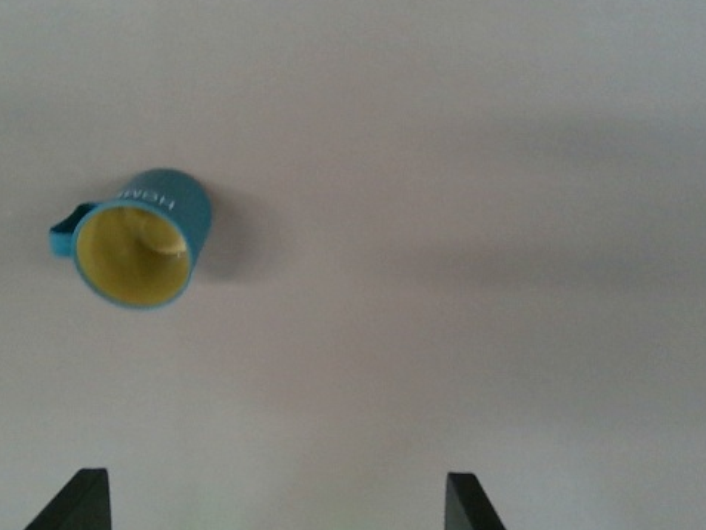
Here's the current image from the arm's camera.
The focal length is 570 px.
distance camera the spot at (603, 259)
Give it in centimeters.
approximately 50.6 centimeters
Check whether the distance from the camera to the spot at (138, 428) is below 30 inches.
yes
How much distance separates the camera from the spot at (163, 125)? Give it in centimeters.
approximately 44.1 centimeters
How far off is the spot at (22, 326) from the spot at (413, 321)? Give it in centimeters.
approximately 36.0 centimeters
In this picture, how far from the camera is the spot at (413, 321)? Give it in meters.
approximately 0.523 meters
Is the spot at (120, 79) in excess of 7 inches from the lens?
yes
